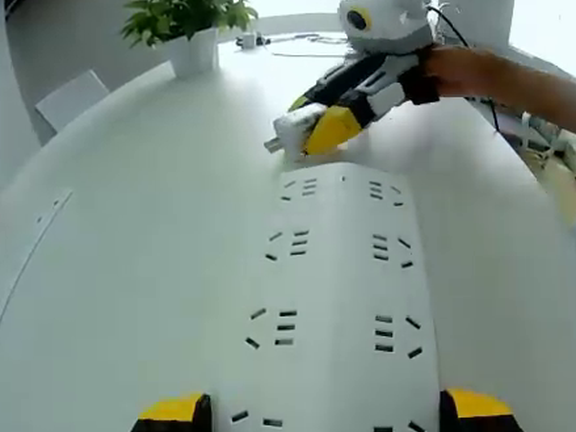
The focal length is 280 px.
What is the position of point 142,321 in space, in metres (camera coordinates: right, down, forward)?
(-0.093, 0.060, 0.147)

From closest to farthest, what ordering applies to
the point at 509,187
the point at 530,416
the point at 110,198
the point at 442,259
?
the point at 530,416
the point at 442,259
the point at 509,187
the point at 110,198

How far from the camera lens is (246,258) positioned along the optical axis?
0.173 meters

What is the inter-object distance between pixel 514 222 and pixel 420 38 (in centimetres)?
18.3

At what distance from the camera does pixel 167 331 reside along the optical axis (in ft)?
0.461

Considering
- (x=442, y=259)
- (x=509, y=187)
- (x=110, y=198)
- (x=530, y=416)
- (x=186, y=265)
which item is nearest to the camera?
(x=530, y=416)

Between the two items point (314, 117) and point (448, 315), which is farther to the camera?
point (314, 117)

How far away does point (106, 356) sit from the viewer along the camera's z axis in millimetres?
130

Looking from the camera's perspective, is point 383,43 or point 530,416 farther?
point 383,43

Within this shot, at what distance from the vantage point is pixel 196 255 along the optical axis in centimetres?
18.1

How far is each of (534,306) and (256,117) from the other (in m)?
0.350

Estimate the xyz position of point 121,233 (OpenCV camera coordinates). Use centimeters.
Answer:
(-14.7, 0.8, 21.3)

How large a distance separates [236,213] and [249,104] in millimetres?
247

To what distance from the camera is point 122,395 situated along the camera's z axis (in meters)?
0.112

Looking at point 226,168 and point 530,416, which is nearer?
point 530,416

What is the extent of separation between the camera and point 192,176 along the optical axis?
256mm

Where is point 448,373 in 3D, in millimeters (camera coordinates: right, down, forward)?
(78, 75, 103)

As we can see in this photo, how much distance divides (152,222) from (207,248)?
0.069 meters

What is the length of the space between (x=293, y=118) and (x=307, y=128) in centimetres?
1.6

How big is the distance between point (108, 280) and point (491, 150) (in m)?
0.401

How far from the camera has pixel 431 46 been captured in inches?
8.28

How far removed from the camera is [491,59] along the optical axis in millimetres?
198

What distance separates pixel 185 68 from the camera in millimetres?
665
